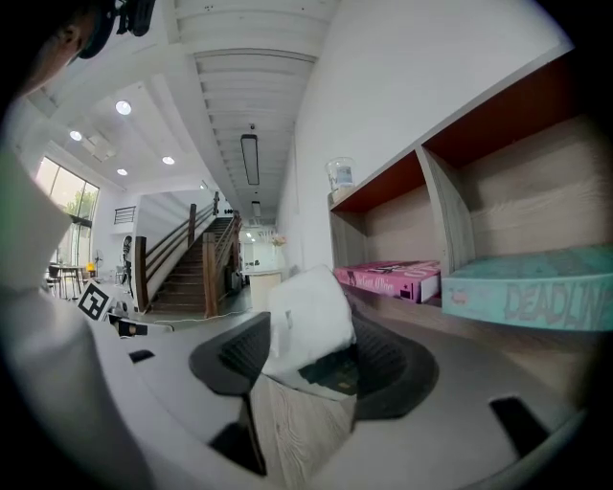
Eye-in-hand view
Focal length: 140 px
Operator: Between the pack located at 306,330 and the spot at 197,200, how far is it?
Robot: About 5.63 meters apart.
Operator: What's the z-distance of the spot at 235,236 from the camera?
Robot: The spot at 235,236 sits about 3.91 meters away.
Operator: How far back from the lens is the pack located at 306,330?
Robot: Close to 0.09 meters.
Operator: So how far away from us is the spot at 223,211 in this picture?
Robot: Somewhere near 5.27 meters.
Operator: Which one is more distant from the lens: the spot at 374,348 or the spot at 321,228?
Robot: Probably the spot at 321,228.
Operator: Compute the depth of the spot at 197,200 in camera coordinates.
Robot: The camera is 4.03 meters from the spot at 197,200.
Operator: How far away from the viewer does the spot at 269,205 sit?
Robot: Estimated at 4.19 meters.
